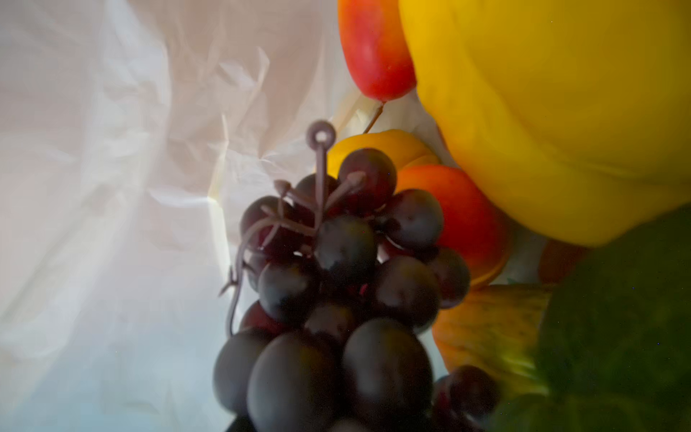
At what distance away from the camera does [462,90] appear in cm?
6.2

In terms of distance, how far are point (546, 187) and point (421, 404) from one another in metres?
0.058

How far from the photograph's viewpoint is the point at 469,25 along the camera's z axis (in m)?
0.053

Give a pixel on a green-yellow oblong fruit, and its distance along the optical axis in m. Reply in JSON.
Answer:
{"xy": [489, 329], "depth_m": 0.094}

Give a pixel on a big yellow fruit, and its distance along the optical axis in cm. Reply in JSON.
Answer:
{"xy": [560, 112], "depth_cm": 4.8}

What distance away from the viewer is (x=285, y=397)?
0.057 metres

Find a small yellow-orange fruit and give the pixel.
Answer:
(382, 145)

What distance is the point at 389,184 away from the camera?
8.0 cm

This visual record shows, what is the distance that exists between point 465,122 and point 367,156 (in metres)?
0.029

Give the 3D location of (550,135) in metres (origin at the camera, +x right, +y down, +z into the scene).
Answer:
(0.045, -0.015, 0.052)

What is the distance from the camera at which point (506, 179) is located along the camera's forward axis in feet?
0.212

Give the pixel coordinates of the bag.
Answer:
[112,187]

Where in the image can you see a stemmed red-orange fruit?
(377,48)

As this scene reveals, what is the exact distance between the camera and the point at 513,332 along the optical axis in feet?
0.290

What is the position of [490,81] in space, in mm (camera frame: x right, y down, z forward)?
(35, -27, 55)

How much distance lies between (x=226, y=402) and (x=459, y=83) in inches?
4.00

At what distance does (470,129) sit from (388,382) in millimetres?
64

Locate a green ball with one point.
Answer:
[616,318]

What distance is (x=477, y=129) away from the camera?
0.208ft

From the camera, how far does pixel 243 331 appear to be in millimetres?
76
